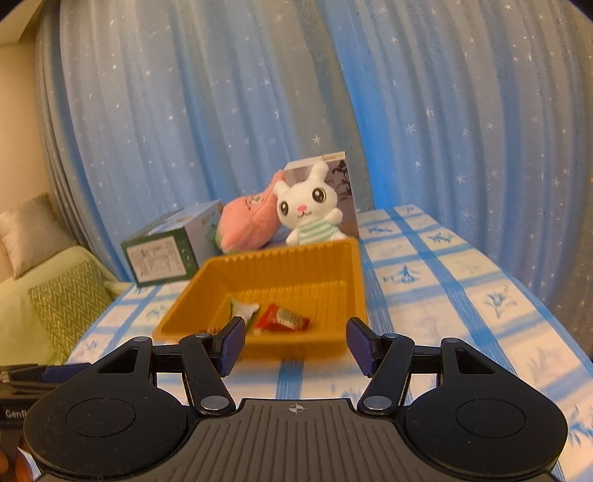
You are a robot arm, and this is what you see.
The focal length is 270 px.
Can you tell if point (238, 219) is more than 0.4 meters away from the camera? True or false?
True

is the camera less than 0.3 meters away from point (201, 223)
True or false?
False

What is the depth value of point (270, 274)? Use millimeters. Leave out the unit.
482

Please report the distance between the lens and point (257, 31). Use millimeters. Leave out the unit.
654

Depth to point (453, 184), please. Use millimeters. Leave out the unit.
689

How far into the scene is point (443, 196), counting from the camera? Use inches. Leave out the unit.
27.8

